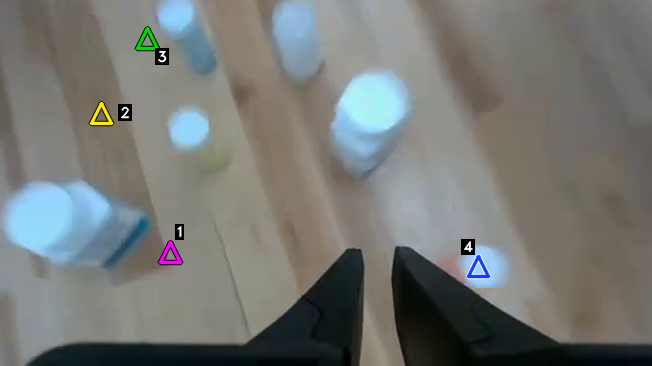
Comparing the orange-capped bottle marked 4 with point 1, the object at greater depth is point 1.
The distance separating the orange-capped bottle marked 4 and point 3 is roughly 329 mm.
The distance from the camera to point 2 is 340 mm.
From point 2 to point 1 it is 134 mm.
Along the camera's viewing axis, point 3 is 357 mm out.
